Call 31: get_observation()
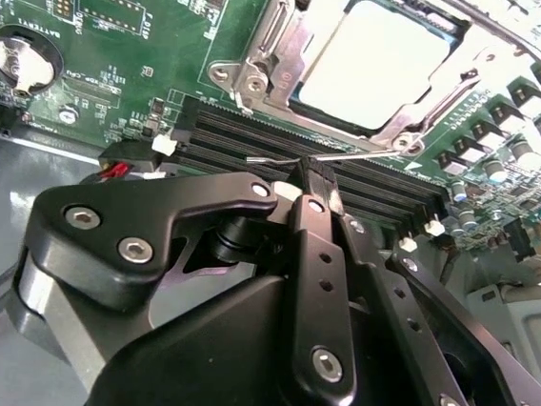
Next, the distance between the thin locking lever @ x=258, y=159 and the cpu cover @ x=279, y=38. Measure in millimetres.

approximately 61 mm

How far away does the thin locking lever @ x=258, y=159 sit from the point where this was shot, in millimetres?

approximately 172 mm

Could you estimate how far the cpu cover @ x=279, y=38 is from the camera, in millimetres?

approximately 122 mm

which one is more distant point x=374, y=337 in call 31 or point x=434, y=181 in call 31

point x=434, y=181 in call 31

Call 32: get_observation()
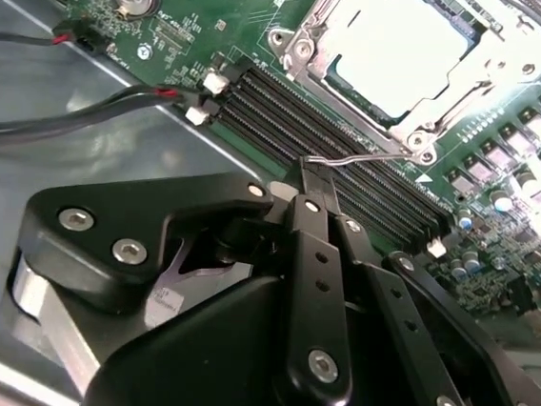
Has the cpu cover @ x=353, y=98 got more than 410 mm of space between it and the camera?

nope

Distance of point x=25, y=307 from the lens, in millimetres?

approximately 75 mm

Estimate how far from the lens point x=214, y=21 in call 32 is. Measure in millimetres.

approximately 175 mm

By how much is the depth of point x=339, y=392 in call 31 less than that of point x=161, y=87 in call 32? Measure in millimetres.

113 mm

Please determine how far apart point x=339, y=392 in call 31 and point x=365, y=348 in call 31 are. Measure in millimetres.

approximately 22 mm

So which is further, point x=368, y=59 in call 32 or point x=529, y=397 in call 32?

point x=368, y=59 in call 32

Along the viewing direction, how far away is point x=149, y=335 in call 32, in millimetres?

approximately 64 mm

